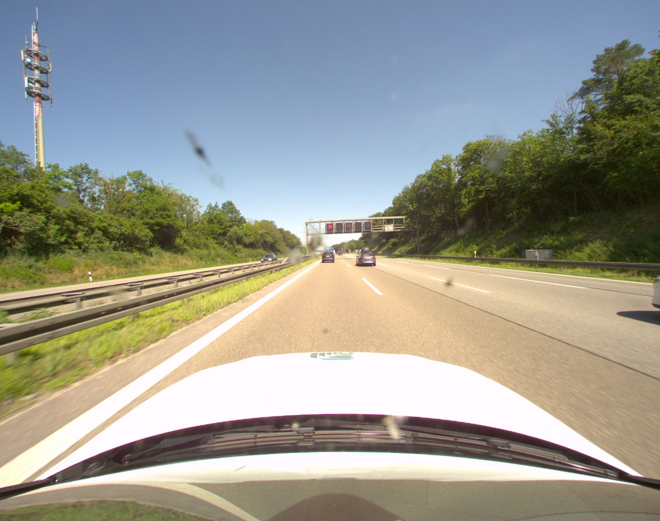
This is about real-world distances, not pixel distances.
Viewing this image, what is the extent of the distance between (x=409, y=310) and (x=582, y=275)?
13646 mm

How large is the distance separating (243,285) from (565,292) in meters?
11.0

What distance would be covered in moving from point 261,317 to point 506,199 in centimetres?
4041

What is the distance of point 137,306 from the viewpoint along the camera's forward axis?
5171 mm

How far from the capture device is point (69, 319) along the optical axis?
12.5 ft

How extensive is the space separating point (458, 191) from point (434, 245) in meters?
10.5

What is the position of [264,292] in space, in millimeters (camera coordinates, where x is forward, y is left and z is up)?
(10336, 2519, -1205)

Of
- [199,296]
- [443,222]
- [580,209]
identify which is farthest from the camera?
[443,222]

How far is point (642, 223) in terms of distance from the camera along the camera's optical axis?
1827 centimetres

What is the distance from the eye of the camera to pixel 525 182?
2753 centimetres

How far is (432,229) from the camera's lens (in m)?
67.3

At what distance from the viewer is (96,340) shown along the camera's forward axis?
4.05 metres

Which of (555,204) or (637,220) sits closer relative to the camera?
(637,220)

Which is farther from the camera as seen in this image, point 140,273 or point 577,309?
point 140,273

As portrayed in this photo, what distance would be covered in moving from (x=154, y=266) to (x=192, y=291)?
39.4 meters

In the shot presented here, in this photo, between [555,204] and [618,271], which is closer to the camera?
[618,271]

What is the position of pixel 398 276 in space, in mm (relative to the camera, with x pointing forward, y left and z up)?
(16023, -4067, -884)

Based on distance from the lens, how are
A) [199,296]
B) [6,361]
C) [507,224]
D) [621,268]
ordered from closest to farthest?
[6,361]
[199,296]
[621,268]
[507,224]

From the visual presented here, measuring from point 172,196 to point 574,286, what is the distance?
6183cm

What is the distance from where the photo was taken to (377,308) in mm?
7134

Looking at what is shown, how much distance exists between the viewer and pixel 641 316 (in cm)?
579

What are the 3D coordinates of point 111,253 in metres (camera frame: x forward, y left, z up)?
(35.10, 28.64, 0.96)

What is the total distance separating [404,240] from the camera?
78.4m
